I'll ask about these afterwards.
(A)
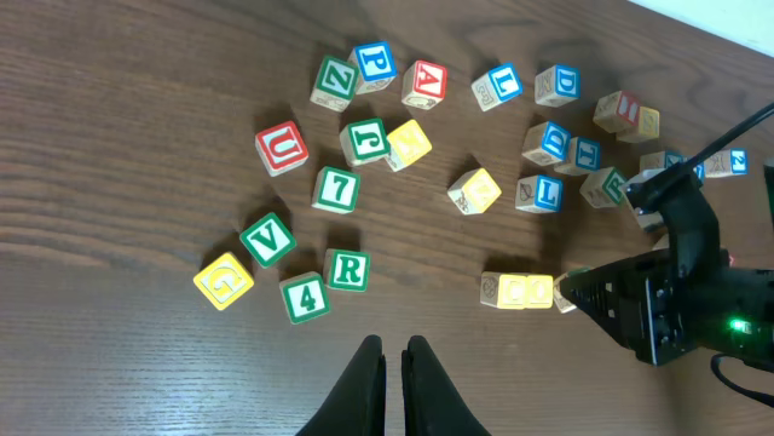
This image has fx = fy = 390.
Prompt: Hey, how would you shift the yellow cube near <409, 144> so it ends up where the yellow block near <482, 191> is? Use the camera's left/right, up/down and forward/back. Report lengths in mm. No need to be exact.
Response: 65 millimeters to the right, 38 millimeters down, 21 millimeters forward.

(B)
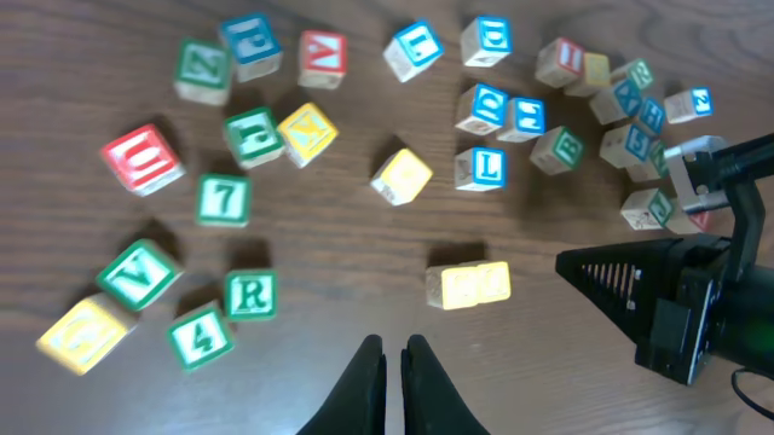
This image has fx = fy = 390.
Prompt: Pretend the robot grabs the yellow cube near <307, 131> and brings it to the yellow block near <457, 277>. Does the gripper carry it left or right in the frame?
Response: Right.

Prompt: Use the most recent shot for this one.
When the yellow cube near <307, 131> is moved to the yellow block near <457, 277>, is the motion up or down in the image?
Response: Down.

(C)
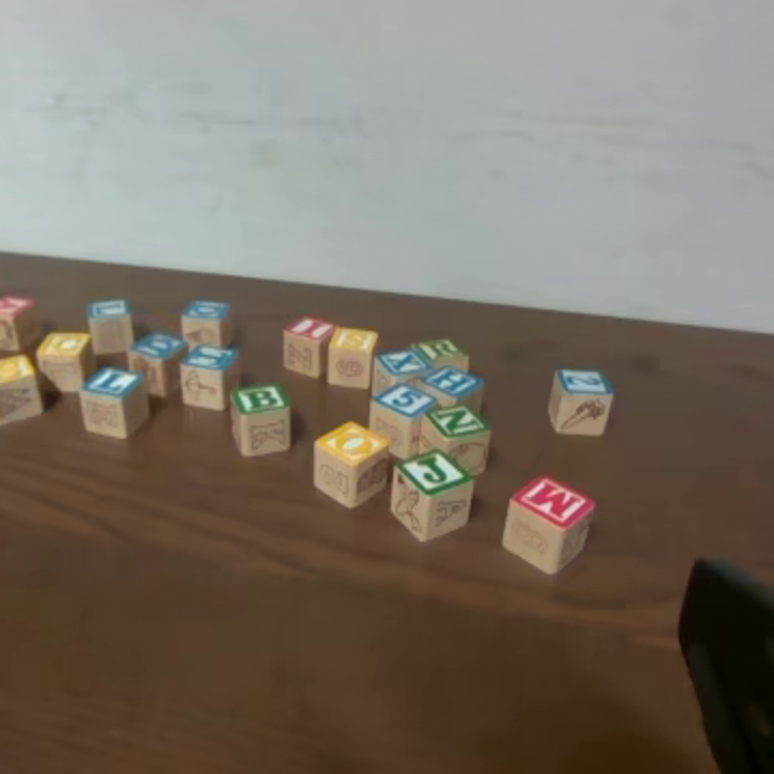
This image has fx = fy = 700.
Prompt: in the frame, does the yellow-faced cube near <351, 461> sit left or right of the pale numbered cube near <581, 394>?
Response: Left.

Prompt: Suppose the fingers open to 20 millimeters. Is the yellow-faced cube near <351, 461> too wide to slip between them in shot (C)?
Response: Yes.

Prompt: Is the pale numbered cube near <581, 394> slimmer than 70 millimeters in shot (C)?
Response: Yes.

